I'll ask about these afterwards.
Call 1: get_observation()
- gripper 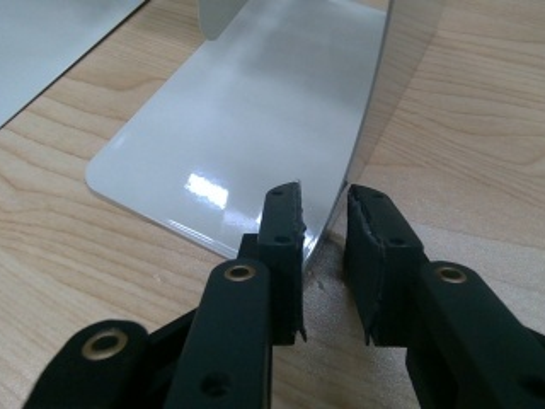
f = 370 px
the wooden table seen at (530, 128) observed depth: 13 centimeters
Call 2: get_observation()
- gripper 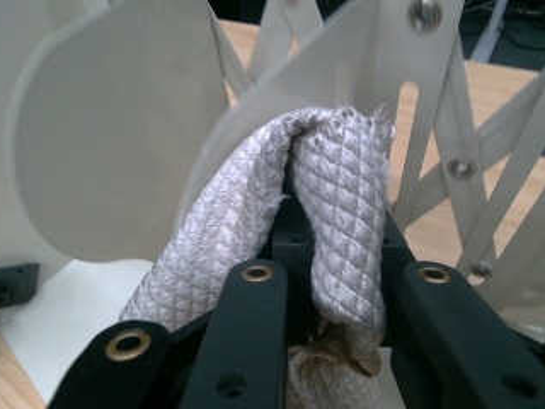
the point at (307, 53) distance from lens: 12 centimeters
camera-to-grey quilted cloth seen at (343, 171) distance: 8 centimeters
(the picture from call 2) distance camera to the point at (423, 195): 15 centimeters
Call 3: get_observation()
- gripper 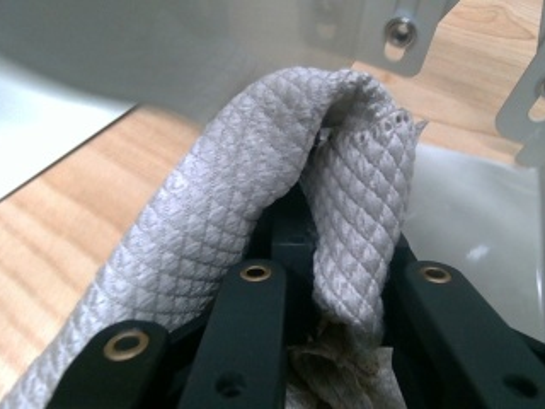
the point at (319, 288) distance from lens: 8 centimeters
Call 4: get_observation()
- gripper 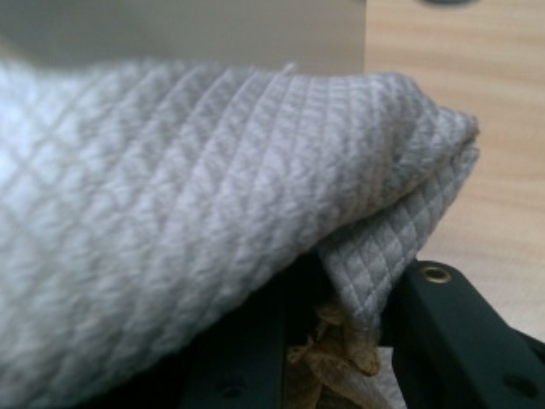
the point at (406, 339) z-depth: 7 centimeters
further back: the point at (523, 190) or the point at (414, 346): The point at (523, 190)
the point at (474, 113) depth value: 18 centimeters
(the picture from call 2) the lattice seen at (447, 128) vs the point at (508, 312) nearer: The lattice seen at (447, 128)
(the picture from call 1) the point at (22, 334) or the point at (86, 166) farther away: The point at (86, 166)
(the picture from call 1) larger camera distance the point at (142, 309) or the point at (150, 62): The point at (150, 62)
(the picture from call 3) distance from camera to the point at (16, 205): 13 centimeters
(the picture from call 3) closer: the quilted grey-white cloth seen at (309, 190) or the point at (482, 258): The quilted grey-white cloth seen at (309, 190)
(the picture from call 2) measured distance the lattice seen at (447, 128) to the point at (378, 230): 8 centimeters
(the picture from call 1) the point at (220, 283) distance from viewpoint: 7 centimeters
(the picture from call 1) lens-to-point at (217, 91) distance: 15 centimeters
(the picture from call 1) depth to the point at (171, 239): 12 centimeters
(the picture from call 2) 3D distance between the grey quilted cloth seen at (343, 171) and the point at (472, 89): 29 centimeters
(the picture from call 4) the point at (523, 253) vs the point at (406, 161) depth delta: 6 centimeters
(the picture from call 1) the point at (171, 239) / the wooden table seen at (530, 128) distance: 13 centimeters
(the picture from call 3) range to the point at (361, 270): 7 centimeters
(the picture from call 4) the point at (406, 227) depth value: 8 centimeters
